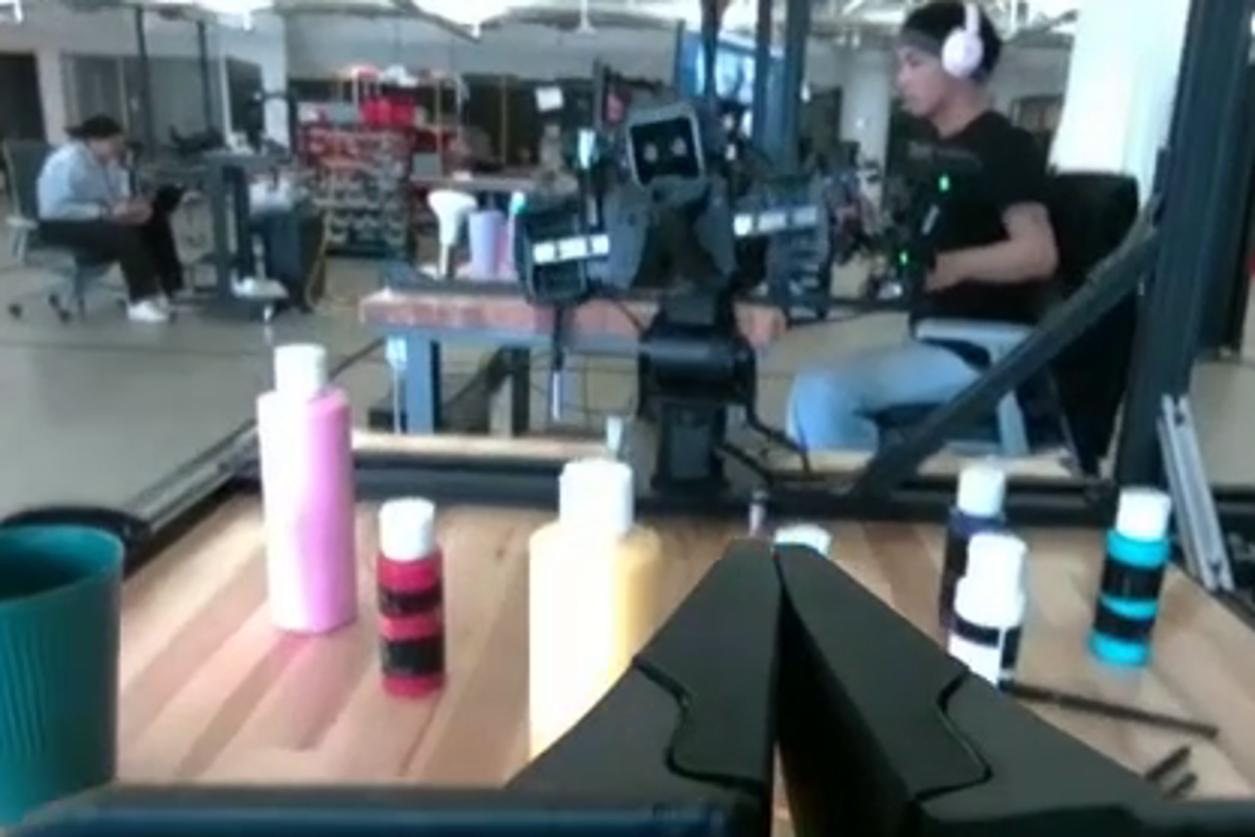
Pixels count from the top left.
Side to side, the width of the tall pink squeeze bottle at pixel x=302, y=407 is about 0.05m.
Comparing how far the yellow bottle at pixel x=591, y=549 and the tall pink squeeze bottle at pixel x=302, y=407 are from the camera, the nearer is the yellow bottle.
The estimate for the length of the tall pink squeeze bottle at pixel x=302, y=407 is 0.17m.
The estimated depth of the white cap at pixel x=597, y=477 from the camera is 0.36m.
